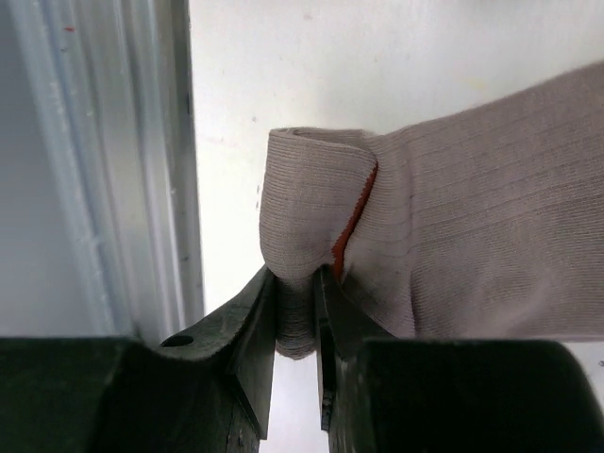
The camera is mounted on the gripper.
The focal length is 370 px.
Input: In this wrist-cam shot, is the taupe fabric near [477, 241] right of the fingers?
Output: yes
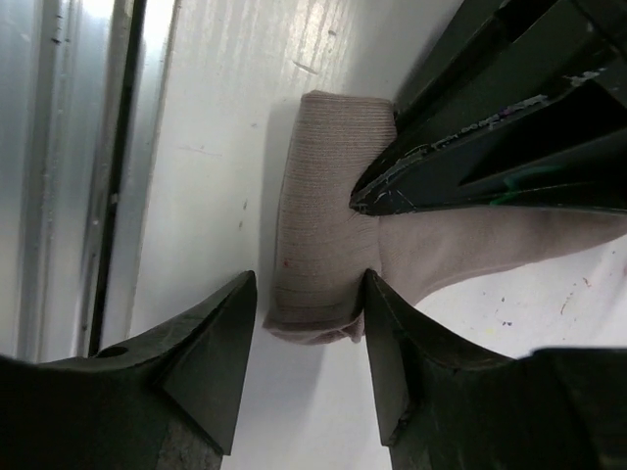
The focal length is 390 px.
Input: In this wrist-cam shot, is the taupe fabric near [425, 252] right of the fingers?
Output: yes
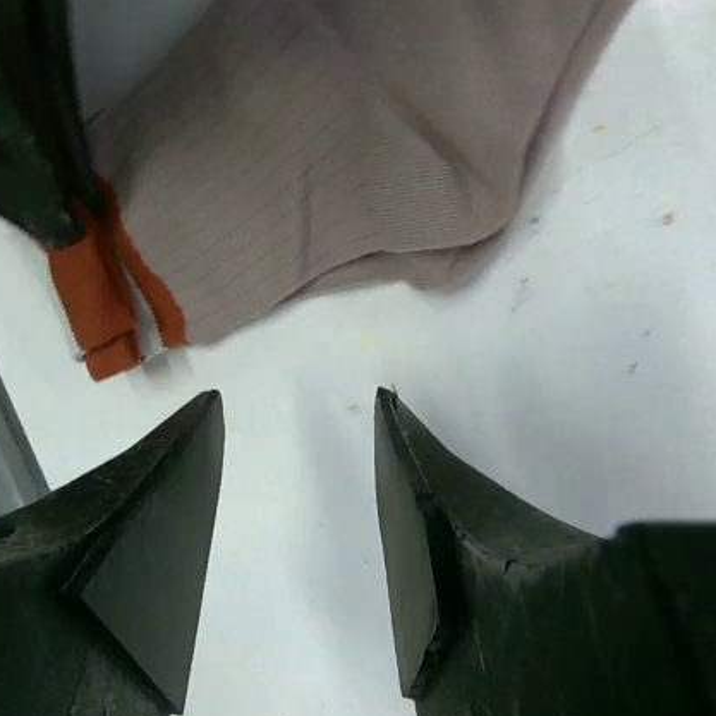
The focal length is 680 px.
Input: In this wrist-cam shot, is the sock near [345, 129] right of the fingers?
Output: yes
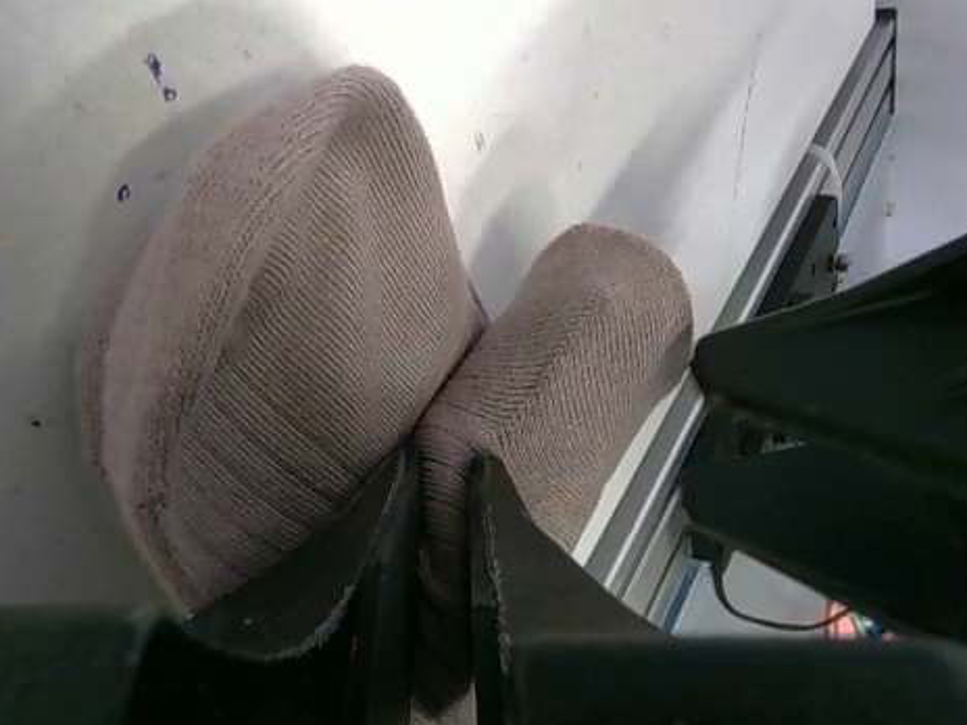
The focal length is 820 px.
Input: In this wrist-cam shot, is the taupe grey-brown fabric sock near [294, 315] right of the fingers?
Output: no
